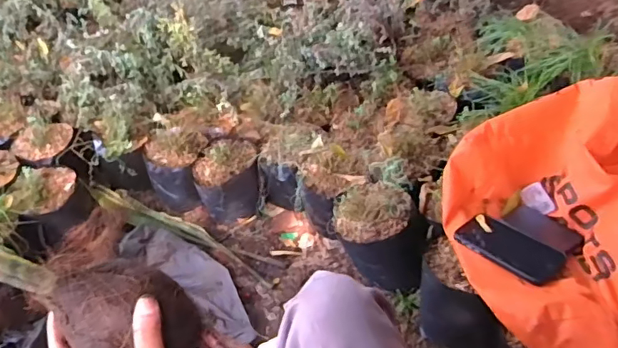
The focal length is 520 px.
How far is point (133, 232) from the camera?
113.2 cm

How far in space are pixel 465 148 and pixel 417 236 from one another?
190 millimetres

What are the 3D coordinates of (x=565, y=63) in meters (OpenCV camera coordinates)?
(0.486, -0.210, 1.028)

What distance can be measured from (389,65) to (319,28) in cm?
19.1

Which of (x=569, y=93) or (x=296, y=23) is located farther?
(x=296, y=23)

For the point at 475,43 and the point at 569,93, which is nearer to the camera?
the point at 569,93

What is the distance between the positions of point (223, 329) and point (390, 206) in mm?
414

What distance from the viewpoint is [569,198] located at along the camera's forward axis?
0.819m

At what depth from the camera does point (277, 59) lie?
1233 mm

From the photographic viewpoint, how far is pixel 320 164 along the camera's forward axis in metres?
1.052

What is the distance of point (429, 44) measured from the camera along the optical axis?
1261mm

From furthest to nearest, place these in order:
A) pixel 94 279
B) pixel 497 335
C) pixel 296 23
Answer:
pixel 296 23 → pixel 497 335 → pixel 94 279

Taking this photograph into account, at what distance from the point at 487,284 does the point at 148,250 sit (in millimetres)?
726

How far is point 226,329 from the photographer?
1020mm

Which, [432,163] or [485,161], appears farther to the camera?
[432,163]

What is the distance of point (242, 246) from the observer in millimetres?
1160

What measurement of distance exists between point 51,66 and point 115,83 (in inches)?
8.24

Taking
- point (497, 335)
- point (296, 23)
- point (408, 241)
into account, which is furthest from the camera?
point (296, 23)

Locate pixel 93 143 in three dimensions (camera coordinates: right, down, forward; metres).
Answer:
(-0.518, -0.072, 1.210)

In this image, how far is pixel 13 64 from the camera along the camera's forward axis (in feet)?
4.363

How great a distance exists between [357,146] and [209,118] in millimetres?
370

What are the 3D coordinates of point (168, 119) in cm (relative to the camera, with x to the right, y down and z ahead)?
(-32.1, -12.4, 116.1)

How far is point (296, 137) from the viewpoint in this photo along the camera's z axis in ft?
3.653
